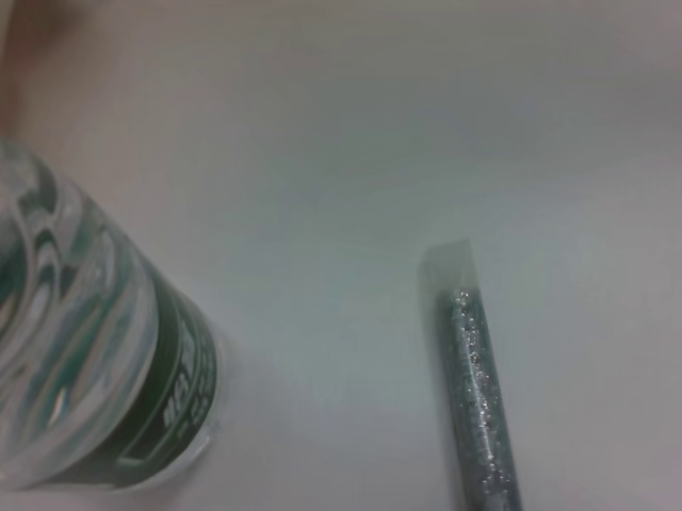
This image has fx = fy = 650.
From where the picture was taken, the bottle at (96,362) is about 11.1 centimeters away.
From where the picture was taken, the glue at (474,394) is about 19.4 centimeters away.
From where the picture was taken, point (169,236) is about 22.7 centimeters away.
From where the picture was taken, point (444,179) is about 22.7 centimeters away.
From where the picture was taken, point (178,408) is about 15.5 centimeters away.
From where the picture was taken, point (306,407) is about 20.5 centimeters away.
